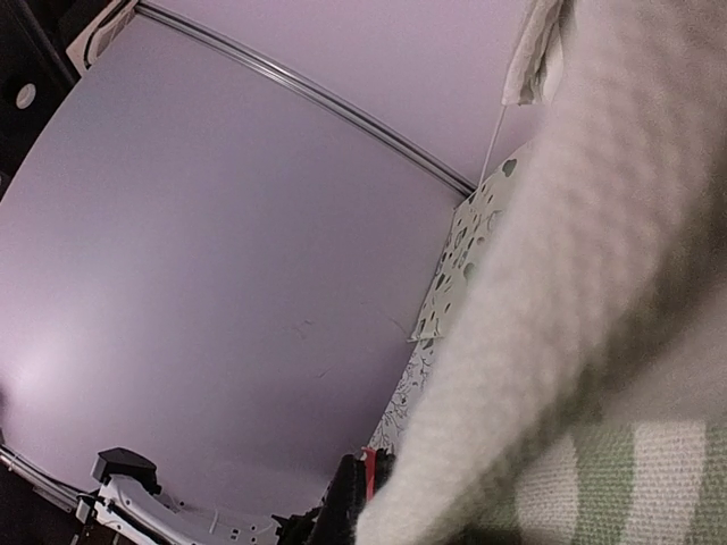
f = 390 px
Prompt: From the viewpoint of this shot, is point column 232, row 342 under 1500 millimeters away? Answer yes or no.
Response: Yes

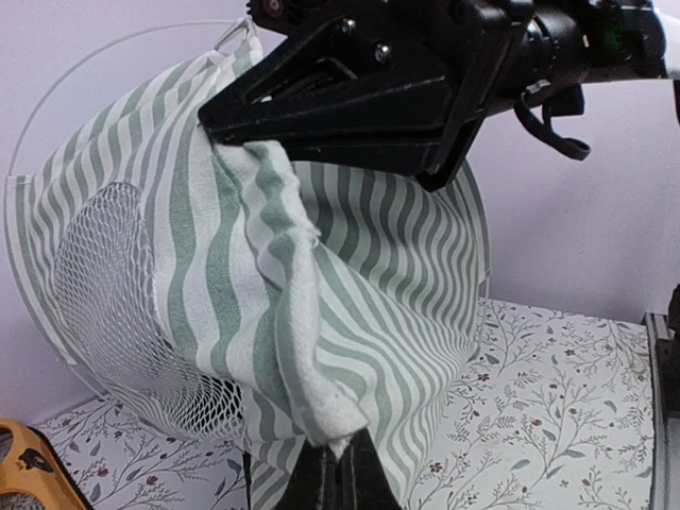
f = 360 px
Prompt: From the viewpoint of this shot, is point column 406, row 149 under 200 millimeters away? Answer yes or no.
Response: Yes

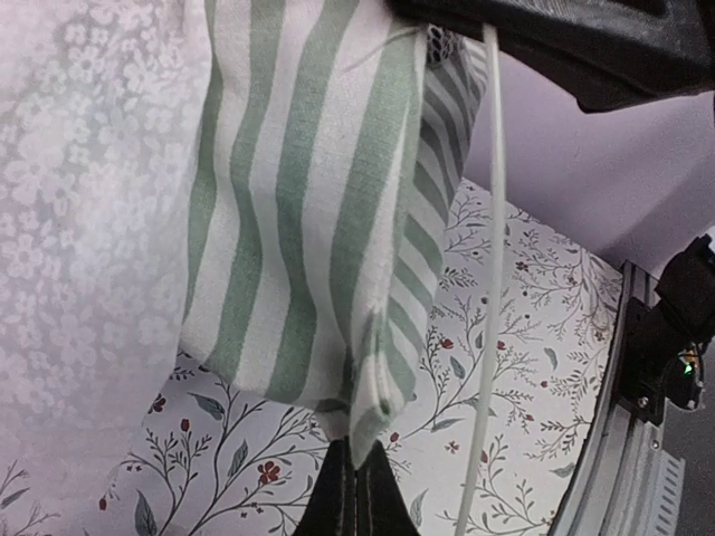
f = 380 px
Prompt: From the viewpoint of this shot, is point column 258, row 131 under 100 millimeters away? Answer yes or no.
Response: Yes

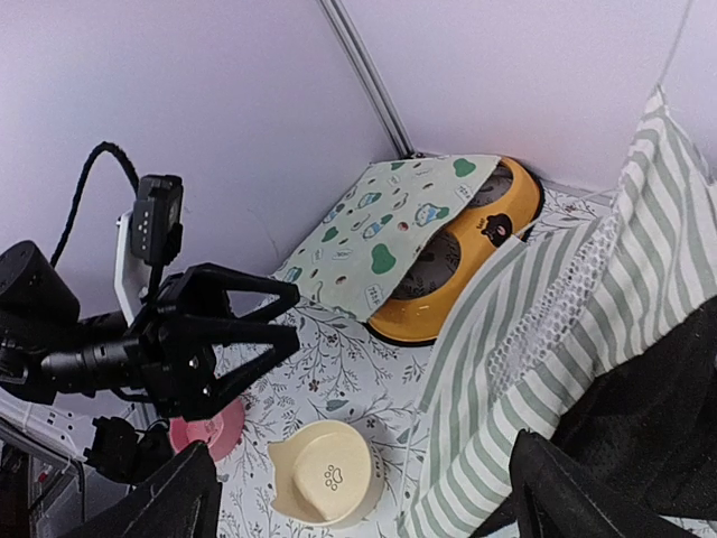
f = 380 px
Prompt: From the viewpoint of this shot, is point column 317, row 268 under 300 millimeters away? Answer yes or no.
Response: No

